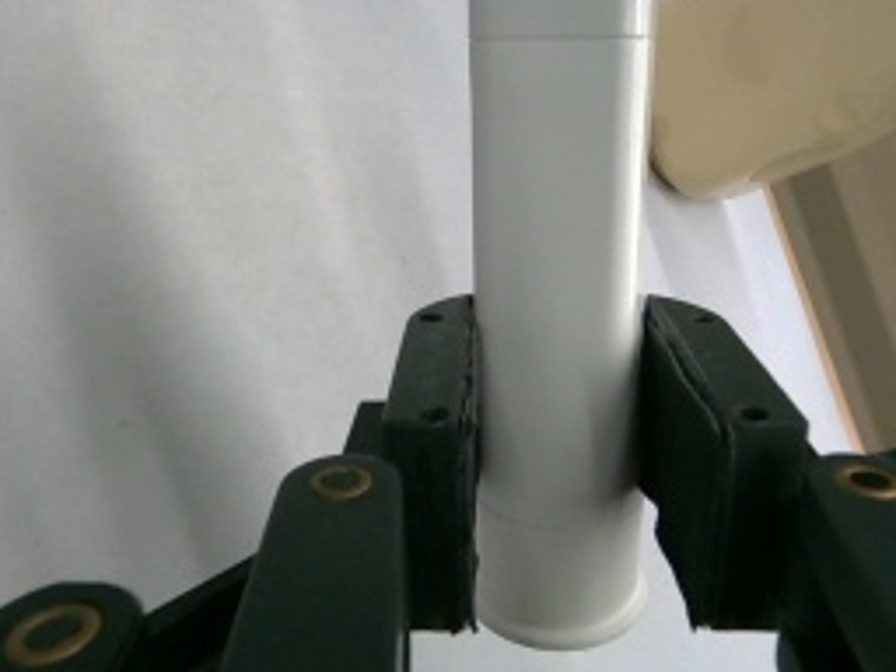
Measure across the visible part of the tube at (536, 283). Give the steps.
Actual span ≈ 1.8 cm
Opposite edges: (477, 283), (635, 283)
Span in the image = 635 - 477 = 158 px
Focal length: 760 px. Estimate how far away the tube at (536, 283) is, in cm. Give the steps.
Depth = focal length × actual span / span in the image = 760 × 1.8 / 158 = 8.7 cm
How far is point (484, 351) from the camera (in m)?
0.090
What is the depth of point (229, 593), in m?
0.067
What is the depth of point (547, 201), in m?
0.081
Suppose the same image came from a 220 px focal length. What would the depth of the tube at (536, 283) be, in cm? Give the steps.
Depth = focal length × actual span / span in the image = 220 × 1.8 / 158 = 2.5 cm
